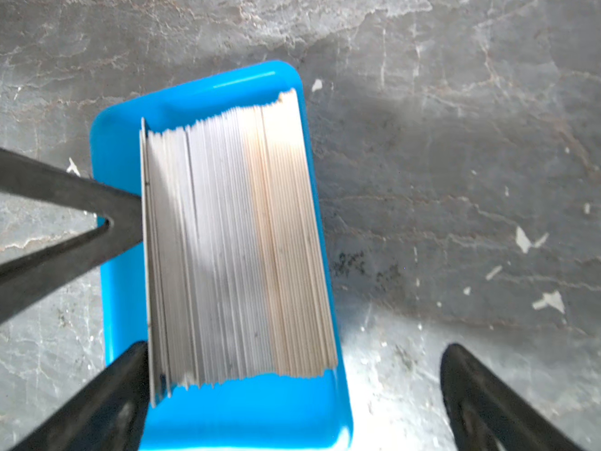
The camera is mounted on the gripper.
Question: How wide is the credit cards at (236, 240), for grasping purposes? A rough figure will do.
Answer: approximately 6 cm

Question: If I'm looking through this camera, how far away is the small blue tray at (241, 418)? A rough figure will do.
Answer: approximately 12 cm

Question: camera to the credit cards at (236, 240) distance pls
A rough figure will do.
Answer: approximately 11 cm

